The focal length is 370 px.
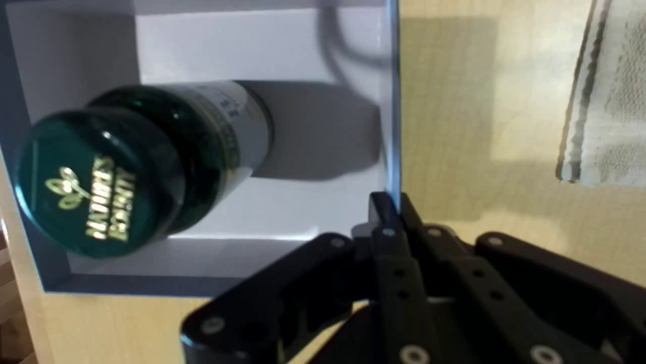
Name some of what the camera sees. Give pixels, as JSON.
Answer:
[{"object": "bottle", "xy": [166, 167]}, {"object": "grey box", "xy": [394, 126]}]

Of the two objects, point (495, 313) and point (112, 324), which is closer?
point (495, 313)

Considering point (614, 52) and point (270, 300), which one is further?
point (614, 52)

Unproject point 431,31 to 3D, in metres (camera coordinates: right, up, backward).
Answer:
(0.064, 0.091, -0.223)

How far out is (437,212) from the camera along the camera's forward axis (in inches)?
10.15

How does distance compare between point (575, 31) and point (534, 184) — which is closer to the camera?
point (575, 31)

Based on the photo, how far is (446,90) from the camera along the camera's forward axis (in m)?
0.23

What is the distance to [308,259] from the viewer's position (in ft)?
0.36

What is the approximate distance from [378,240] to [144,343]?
283 mm

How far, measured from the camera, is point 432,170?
0.817 ft

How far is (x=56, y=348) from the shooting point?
0.33m

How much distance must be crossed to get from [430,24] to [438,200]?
0.11 m

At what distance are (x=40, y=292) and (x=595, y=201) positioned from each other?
0.43 metres

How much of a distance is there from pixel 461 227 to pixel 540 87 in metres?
0.10

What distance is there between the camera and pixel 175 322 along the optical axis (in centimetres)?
30.6

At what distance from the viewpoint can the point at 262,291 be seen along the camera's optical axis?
0.10m

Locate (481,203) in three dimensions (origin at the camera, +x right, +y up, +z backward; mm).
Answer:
(107, -14, -253)

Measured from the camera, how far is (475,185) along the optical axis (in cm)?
25.0
